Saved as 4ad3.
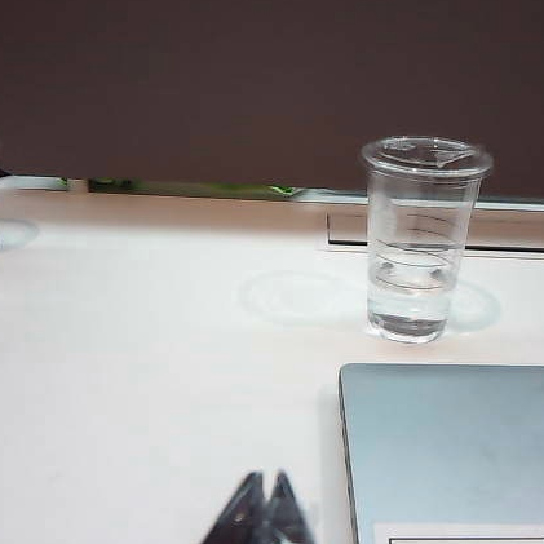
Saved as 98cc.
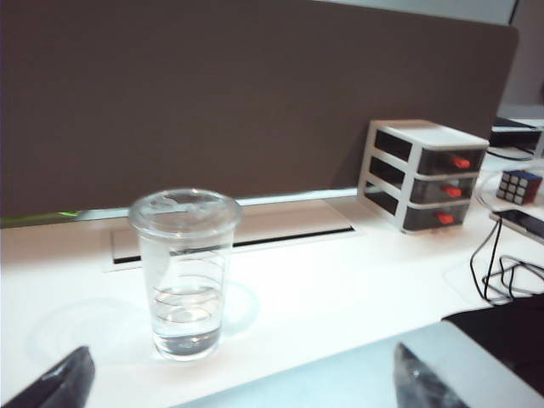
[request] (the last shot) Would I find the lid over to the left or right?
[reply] Left.
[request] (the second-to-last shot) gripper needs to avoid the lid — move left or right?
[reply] Left.
